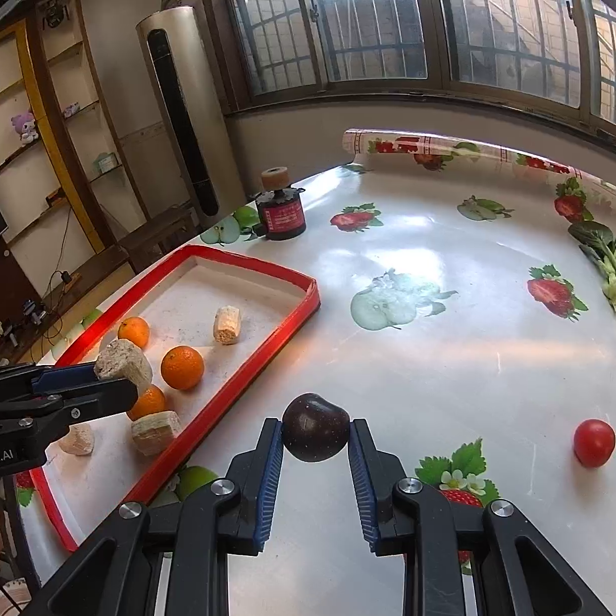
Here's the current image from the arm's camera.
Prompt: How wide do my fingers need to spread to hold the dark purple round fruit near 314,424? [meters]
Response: Just about 0.027 m.

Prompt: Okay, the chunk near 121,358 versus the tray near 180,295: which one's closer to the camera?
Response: Closer: the chunk

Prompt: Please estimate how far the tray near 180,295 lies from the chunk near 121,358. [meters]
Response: Close to 0.198 m.

